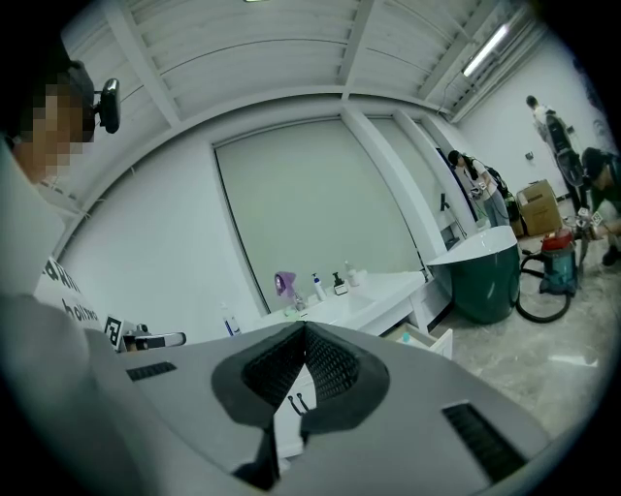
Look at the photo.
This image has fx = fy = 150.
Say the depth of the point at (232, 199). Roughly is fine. 46 inches.
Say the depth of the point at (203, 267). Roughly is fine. 35 inches.
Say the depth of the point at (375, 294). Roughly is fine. 24 inches.
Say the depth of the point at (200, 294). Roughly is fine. 34 inches.
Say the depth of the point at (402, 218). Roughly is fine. 53 inches.
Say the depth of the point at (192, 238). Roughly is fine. 36 inches.
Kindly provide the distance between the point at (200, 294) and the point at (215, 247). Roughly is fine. That's roughly 14 inches.
